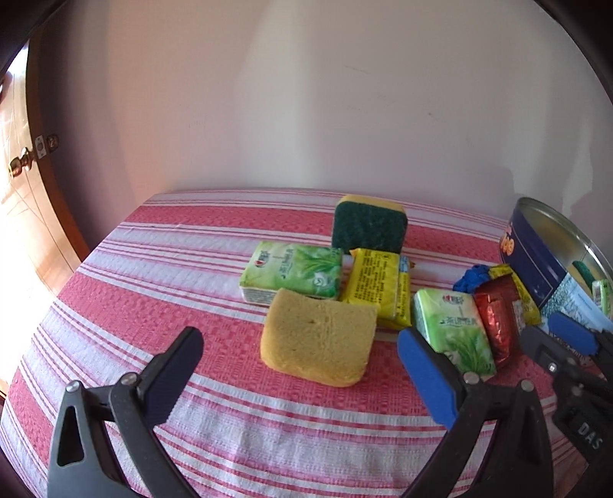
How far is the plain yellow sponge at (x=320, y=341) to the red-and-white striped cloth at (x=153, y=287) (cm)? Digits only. 16.9
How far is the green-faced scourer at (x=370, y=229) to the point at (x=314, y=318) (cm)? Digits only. 10.3
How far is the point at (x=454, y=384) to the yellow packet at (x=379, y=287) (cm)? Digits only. 10.8
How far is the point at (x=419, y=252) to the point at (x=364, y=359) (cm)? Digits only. 15.4
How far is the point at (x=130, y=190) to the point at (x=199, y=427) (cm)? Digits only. 49.5
